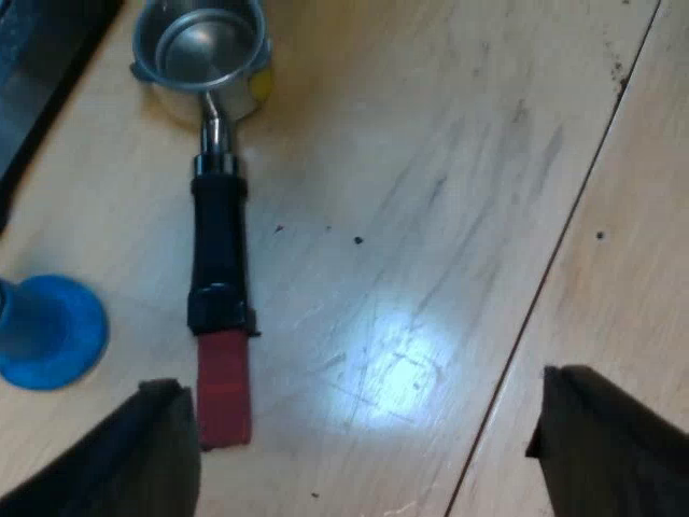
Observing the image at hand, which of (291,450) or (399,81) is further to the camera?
(399,81)

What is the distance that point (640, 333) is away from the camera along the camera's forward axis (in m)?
0.304

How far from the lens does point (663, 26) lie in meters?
0.340

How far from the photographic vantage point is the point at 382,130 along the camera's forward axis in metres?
0.325

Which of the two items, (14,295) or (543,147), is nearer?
(14,295)

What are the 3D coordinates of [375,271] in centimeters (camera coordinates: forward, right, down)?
(30.9, 1.0, -0.1)

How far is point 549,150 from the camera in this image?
0.324 meters

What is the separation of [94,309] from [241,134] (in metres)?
0.109

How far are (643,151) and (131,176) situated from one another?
250mm

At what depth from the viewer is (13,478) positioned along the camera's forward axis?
0.284m

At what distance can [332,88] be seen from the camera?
0.330 meters

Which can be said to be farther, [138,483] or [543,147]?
[543,147]

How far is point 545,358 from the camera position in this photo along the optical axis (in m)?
0.301

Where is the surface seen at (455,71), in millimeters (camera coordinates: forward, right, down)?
(333, 52, -103)

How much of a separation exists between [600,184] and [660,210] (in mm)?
31

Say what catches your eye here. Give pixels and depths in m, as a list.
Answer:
- wooden table (452, 194): 0.318 m

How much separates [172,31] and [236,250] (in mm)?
113

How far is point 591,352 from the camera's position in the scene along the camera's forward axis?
302 millimetres
